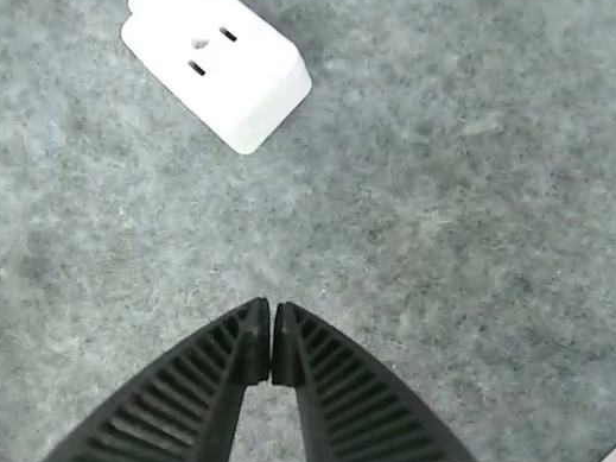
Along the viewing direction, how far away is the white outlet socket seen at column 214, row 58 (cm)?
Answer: Approximately 14.4 cm.
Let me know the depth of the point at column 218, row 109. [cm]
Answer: Approximately 14.2 cm.
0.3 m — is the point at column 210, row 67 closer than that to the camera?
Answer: Yes.
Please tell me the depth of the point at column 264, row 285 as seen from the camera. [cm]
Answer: Approximately 17.0 cm.
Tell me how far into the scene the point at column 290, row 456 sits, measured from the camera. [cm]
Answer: Approximately 17.0 cm.
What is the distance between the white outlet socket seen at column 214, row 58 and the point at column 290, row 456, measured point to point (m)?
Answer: Approximately 0.121 m.
